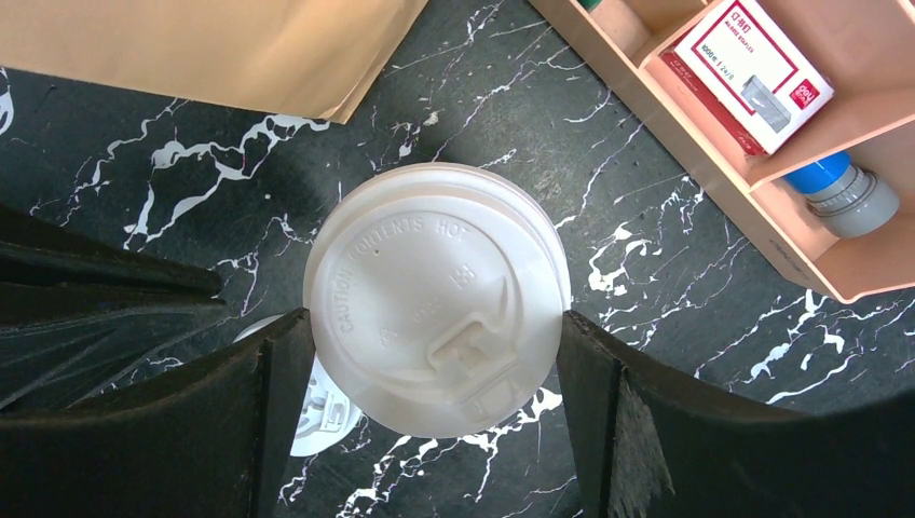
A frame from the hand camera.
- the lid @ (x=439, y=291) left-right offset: right 2 mm
